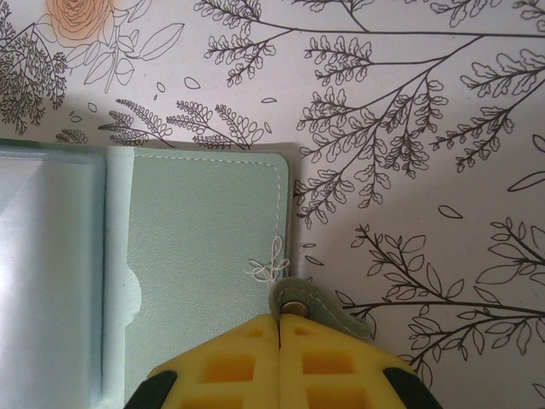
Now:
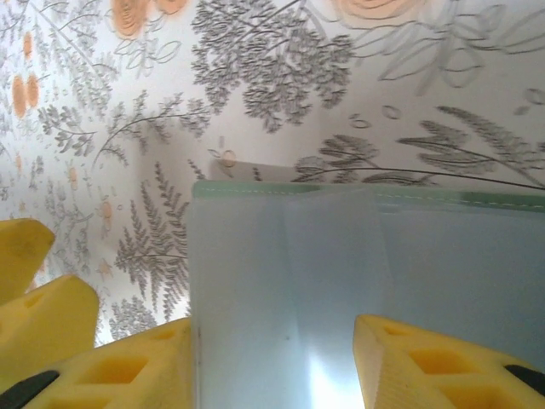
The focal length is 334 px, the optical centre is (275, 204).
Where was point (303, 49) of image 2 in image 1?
[36, 64]
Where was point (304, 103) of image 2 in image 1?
[40, 107]
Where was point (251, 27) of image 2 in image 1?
[1, 48]
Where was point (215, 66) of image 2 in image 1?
out of view
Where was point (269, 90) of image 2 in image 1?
[16, 99]
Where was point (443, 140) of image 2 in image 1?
[121, 123]
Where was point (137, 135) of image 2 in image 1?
out of view
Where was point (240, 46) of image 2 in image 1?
out of view
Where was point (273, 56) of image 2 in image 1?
[17, 71]
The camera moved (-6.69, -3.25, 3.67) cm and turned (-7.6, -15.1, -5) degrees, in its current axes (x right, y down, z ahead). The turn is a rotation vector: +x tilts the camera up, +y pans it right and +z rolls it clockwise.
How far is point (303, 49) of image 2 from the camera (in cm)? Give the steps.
Match in image 1: (36, 64)
Lens distortion: small
Without the rotation = (36, 64) rotated by (7.6, 15.1, 5) degrees = (153, 16)
Shift in x = 153 - 303 = -150 px
Pixels from centre = 153 - 275 = -122 px
Depth = (focal length * move right - pixels from centre * move ahead) / shift = (334 * (-6.69) - (-122) * 3.67) / (-150) = (-2234.46 - (-447.74)) / (-150) = -1786.72 / (-150) = 11.9 cm
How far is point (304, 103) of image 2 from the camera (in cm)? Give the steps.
Match in image 1: (40, 107)
Lens distortion: small
Without the rotation = (40, 107) rotated by (7.6, 15.1, 5) degrees = (155, 58)
Shift in x = 155 - 304 = -149 px
Pixels from centre = 155 - 275 = -120 px
Depth = (focal length * move right - pixels from centre * move ahead) / shift = (334 * (-6.69) - (-120) * 3.67) / (-149) = (-2234.46 - (-440.4)) / (-149) = -1794.06 / (-149) = 12.0 cm
